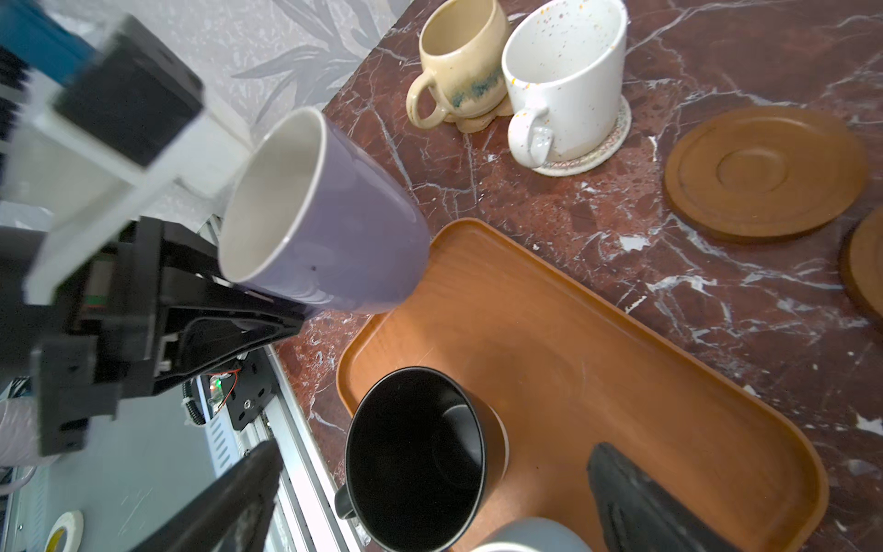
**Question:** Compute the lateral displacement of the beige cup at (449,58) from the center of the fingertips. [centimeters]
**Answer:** Approximately 2 centimeters to the right.

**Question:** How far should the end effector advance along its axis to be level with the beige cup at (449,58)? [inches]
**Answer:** Approx. 12 inches.

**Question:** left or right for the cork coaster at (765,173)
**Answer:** My answer: right.

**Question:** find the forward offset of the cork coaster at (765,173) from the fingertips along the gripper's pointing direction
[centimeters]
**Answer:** Something like 18 centimeters.

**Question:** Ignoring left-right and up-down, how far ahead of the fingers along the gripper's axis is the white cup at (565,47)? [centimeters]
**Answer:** Estimated 28 centimeters.

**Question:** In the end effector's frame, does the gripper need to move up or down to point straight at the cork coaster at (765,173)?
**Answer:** The gripper should go up.

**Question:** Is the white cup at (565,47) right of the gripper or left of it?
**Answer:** That's right.

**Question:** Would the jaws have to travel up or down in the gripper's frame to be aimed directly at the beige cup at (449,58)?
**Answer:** It's up in the gripper's frame.

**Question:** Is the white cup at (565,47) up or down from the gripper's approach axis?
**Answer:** Move up.

